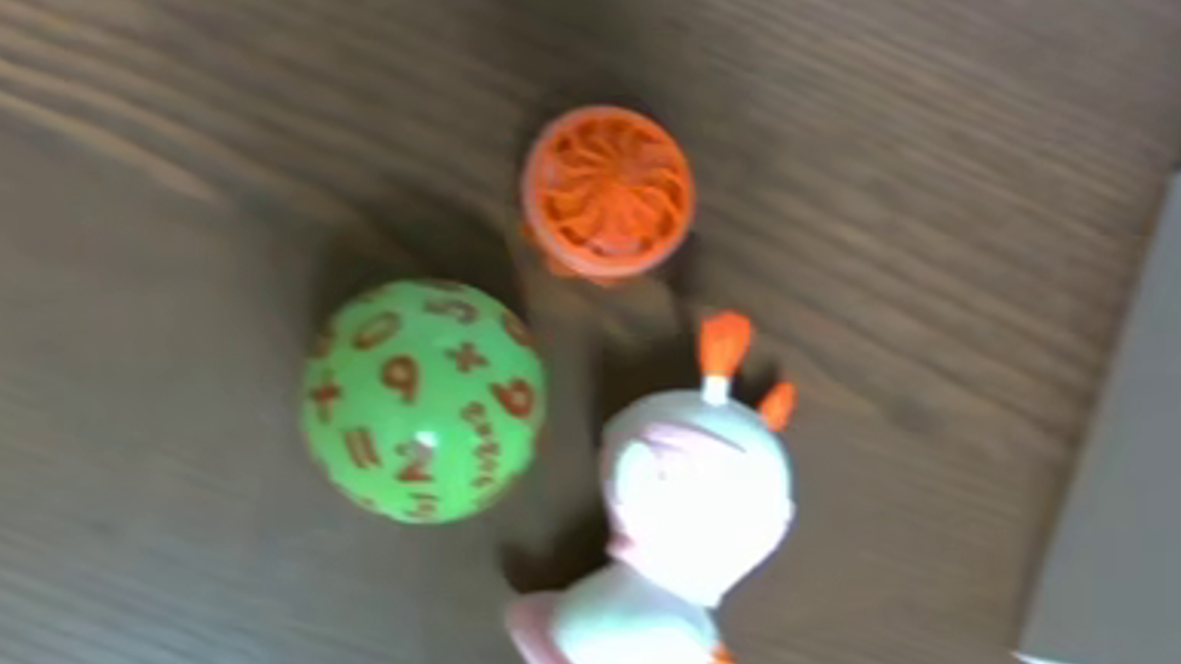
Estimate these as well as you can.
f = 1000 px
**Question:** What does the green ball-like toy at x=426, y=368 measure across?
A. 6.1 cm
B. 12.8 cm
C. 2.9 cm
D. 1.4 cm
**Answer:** A

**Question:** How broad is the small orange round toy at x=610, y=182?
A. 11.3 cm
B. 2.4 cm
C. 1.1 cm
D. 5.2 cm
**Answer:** D

